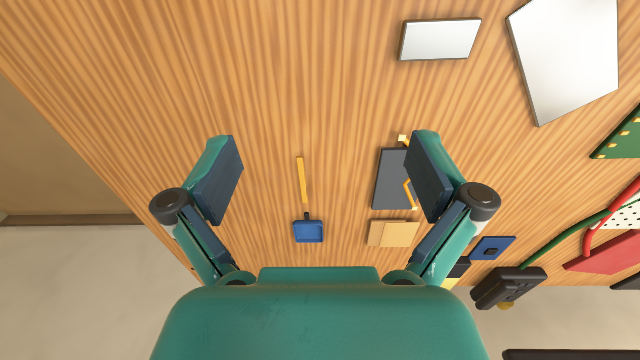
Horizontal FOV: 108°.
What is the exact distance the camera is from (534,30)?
31.4cm

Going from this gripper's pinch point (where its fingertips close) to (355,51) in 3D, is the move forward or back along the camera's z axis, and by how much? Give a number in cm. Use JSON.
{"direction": "forward", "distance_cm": 20.6}

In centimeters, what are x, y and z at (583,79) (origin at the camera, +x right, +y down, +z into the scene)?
(40.1, -15.3, 35.7)

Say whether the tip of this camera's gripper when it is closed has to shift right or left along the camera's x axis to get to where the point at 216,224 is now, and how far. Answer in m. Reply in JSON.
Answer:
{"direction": "left", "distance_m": 0.051}

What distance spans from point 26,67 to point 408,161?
57.8 cm

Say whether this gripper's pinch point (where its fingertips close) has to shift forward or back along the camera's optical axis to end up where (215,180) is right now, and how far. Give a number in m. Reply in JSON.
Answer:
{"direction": "back", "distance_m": 0.027}

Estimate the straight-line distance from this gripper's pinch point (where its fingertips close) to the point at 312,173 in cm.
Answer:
37.5

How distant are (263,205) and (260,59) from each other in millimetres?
345

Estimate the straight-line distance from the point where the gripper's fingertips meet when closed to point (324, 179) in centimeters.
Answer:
38.8

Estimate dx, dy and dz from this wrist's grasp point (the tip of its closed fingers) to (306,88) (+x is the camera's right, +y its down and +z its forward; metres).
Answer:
(-0.023, -0.131, 0.245)

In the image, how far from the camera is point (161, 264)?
1576mm

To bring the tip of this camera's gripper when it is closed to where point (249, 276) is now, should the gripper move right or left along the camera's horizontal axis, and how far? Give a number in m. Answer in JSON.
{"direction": "left", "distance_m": 0.022}

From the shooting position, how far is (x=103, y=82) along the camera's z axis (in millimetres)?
377

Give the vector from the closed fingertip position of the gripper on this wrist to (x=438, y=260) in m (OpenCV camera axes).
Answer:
(0.038, 0.044, -0.058)

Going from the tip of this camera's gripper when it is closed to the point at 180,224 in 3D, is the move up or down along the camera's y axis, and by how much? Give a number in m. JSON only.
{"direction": "down", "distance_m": 0.035}

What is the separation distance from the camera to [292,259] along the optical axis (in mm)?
782

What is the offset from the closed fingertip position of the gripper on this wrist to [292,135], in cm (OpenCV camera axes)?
(-5.3, -6.6, 30.8)

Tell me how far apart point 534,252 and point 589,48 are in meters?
0.645

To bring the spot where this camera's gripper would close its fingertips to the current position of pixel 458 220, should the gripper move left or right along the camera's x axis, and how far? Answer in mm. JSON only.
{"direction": "right", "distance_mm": 48}

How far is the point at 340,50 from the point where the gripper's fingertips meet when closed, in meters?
0.268
